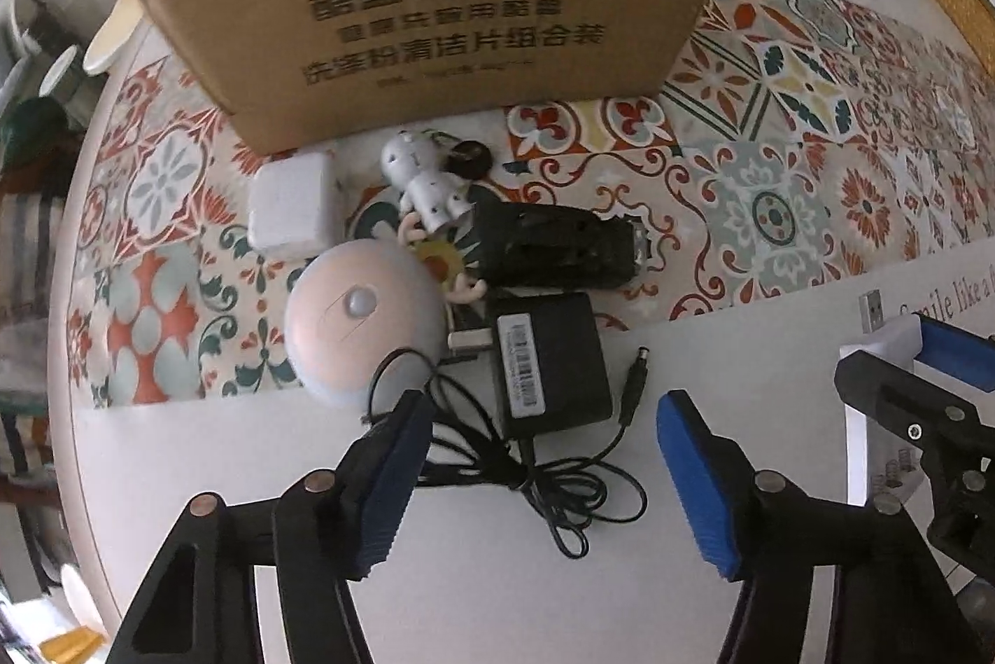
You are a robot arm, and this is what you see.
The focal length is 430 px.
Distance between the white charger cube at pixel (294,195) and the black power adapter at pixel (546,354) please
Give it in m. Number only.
0.130
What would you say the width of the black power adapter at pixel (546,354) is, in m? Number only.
0.041
